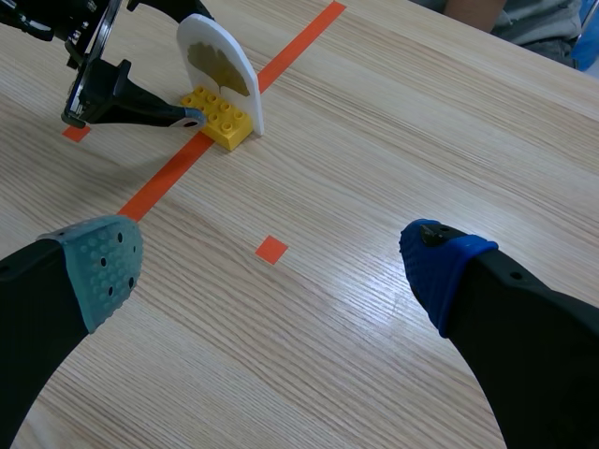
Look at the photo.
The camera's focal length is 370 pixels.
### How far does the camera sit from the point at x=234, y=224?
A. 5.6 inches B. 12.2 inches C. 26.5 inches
B

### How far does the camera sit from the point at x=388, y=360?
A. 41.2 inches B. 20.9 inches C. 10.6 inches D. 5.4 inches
C

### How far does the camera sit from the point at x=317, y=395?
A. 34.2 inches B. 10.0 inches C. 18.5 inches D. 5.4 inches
B

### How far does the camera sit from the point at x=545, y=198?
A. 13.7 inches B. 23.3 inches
A

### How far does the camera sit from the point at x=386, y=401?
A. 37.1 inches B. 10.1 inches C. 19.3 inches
B

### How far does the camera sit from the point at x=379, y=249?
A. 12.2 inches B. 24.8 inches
A

